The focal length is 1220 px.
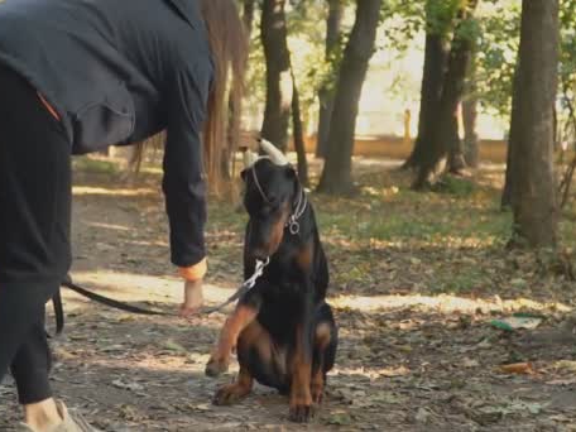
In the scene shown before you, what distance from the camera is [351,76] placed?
21.9 metres

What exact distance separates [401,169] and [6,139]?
2684 cm

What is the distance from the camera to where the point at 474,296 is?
10366 mm

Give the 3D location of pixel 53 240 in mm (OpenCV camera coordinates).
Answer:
(-774, 81, 4020)

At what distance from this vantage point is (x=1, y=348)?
13.2 feet

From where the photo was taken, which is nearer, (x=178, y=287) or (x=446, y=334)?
(x=446, y=334)

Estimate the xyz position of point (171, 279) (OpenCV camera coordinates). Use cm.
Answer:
(-110, 60, 1149)

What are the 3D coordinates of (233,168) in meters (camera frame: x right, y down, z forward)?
(-0.24, -0.21, 5.30)

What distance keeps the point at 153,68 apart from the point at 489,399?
3.01m

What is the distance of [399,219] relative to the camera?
722 inches

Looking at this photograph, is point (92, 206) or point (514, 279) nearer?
point (514, 279)

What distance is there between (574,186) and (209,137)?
990 inches

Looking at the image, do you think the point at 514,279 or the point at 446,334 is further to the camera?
the point at 514,279

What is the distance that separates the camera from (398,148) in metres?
45.1

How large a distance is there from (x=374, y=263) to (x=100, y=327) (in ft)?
16.2

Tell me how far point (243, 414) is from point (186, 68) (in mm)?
2298

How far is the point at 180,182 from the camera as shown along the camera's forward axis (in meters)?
4.18

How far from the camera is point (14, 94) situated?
381 centimetres

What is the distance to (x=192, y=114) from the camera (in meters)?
4.10

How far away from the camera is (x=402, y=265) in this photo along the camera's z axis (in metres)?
12.5

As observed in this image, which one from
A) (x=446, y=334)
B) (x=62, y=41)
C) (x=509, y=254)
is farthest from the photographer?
(x=509, y=254)

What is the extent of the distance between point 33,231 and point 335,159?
19.0 metres

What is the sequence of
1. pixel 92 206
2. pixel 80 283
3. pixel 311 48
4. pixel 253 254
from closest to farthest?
1. pixel 253 254
2. pixel 80 283
3. pixel 92 206
4. pixel 311 48
